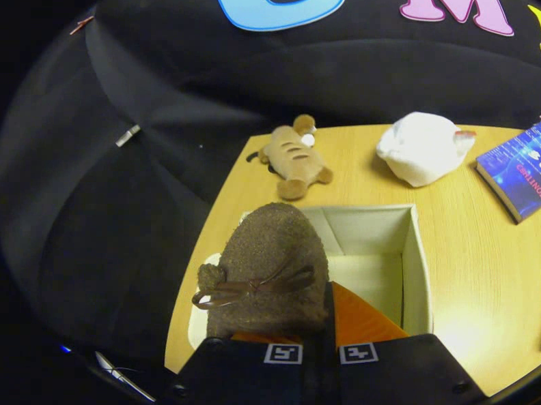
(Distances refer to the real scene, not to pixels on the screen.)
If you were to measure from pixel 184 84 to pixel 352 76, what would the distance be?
52.1cm

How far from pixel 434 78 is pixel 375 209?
0.486m

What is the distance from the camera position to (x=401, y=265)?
278 millimetres

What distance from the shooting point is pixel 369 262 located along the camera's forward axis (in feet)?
0.996

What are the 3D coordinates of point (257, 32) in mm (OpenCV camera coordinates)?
(-69, -480, 402)

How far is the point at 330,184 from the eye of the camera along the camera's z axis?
1.460ft

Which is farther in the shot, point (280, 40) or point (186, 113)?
point (186, 113)

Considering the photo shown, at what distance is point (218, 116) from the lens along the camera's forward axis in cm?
70.3

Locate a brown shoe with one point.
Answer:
(267, 276)

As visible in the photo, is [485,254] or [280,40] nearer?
[485,254]

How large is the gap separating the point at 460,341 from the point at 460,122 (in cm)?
63.2

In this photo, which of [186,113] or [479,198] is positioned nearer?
[479,198]

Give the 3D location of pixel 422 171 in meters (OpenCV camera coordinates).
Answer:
(0.245, -0.059, 0.302)

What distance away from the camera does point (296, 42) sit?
1.339ft

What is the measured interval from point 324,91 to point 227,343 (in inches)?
24.30

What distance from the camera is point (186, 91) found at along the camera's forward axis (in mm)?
629

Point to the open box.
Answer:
[414,262]

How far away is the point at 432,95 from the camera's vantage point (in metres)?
0.404

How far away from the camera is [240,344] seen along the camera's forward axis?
71 millimetres
